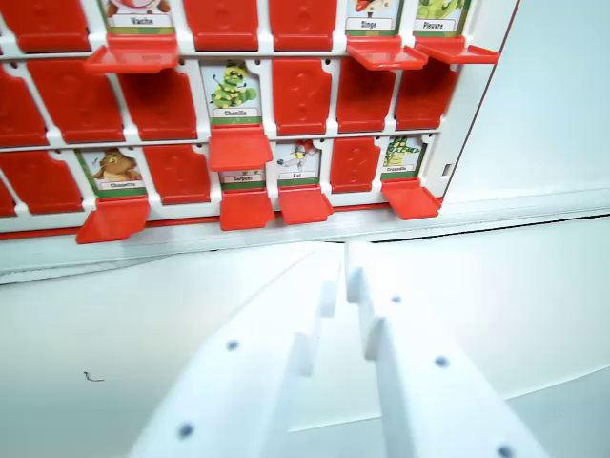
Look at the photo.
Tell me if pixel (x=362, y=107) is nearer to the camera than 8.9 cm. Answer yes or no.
no
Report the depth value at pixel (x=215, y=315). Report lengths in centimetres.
21.2 cm.
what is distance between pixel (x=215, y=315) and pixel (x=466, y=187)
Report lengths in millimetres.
Around 192 mm.
